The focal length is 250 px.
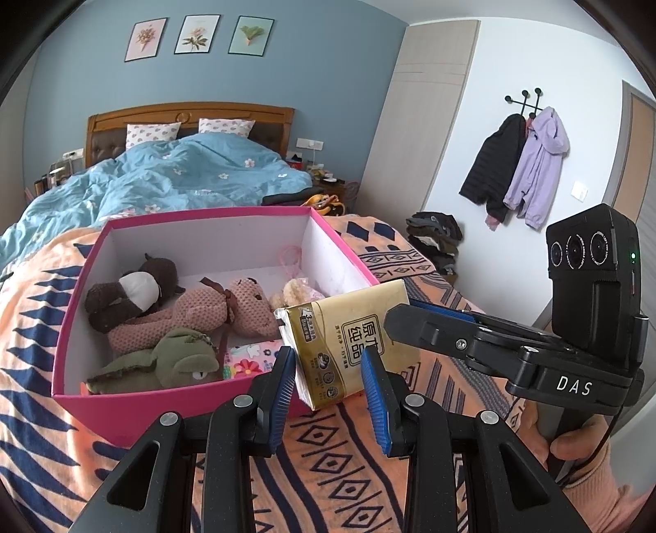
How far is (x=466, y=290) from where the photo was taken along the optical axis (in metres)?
1.523

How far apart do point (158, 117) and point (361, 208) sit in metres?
2.045

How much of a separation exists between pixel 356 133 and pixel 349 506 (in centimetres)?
250.0

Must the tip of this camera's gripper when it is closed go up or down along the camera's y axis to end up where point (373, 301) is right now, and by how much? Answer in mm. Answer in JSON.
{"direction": "up", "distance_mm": 28}

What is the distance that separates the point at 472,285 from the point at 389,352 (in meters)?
1.621

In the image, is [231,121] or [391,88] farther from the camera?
[391,88]

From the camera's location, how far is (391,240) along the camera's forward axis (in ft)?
1.924

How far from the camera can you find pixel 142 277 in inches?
8.46

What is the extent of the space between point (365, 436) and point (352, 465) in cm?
3.6

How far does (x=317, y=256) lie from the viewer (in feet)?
1.149

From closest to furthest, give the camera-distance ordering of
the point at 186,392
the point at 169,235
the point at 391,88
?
1. the point at 186,392
2. the point at 169,235
3. the point at 391,88

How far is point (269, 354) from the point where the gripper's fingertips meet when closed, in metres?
0.133

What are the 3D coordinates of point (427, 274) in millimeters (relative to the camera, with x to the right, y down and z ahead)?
(205, -30, 503)

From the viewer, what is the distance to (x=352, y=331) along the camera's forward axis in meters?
0.125

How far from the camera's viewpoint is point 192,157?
1.154m

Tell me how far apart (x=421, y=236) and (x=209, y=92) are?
75.44 inches

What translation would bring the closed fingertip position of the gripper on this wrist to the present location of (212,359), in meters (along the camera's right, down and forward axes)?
(-0.101, 0.026, 0.066)

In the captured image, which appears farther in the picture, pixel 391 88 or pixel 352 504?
pixel 391 88

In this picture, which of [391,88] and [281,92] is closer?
[281,92]

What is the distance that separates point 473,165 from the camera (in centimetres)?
128.9

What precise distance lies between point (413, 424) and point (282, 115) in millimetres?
2179

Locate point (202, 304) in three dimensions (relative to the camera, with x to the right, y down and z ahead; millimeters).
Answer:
(-127, 15, 231)

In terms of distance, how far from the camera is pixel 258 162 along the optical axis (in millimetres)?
1420

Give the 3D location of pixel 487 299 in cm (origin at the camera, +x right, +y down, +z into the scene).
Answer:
(99.9, 6.7, 138.2)

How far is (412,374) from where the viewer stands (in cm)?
30.0

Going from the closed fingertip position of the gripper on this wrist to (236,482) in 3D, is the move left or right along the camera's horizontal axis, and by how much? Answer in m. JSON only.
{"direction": "left", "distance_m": 0.022}

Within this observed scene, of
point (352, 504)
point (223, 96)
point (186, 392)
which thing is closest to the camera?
point (186, 392)
